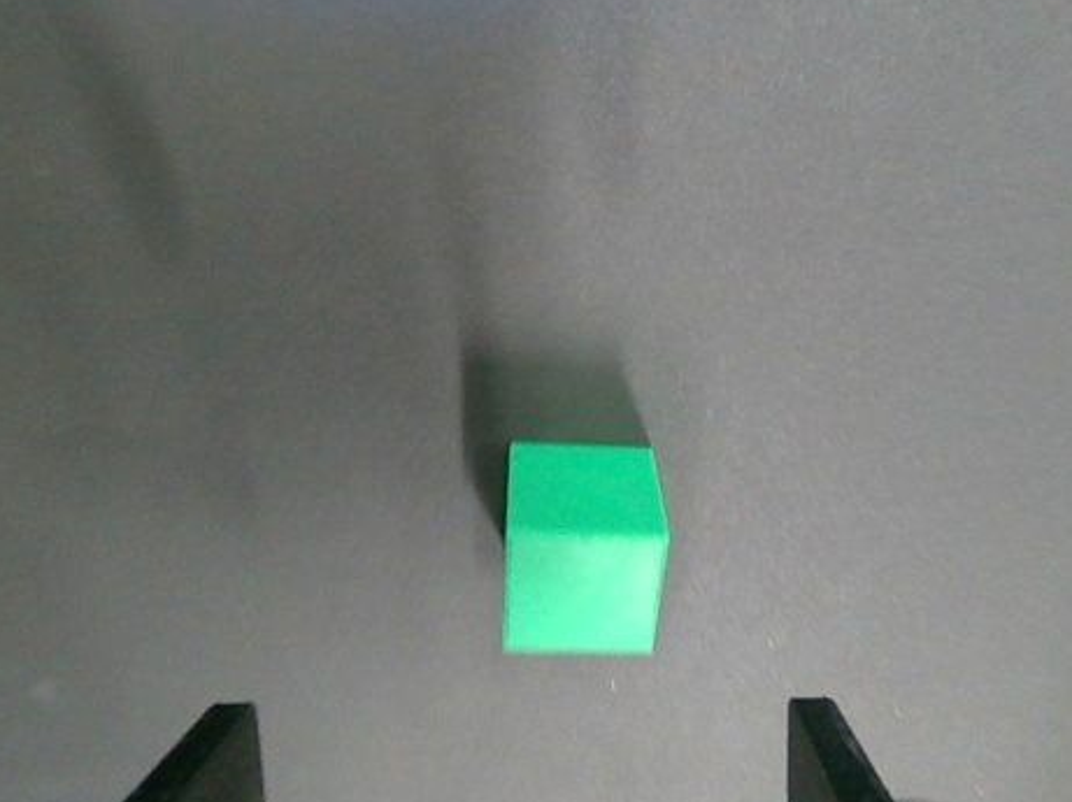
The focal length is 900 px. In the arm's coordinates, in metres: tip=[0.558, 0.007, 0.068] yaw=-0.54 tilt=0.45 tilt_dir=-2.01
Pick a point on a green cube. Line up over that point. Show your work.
Green cube: pixel (584, 519)
Going straight down, the gripper lands at: (526, 616)
Error right in the image ≈ 0.013 m
Error up in the image ≈ 0.021 m
Image right, in the arm's axes = (cos(yaw), sin(yaw)) = (cos(-0.54), sin(-0.54)) = (0.858, -0.514)
Image up, in the arm's axes = (-sin(yaw), cos(yaw)) = (0.514, 0.858)
Move = error right × image right + error up × image up = 0.013 × (0.858, -0.514) + 0.021 × (0.514, 0.858) = (0.022, 0.011) m
New position = tip + move = (0.558, 0.007) + (0.022, 0.011) = (0.580, 0.018) m
Length of the move = √(0.022² + 0.011²) = 0.025 m
Lined up already (within 0.02 m)? 0.025 ≥ 0.02, so no
